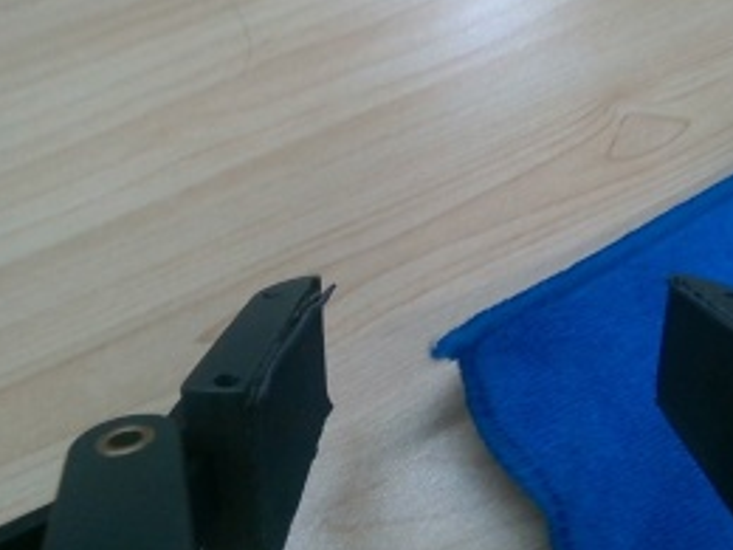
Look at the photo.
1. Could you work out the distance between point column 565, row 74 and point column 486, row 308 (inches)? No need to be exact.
4 in
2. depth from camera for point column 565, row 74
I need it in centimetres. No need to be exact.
20 cm
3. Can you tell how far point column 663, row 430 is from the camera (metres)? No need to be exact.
0.14 m
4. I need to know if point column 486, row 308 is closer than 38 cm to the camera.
yes
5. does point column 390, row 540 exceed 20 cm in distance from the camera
no
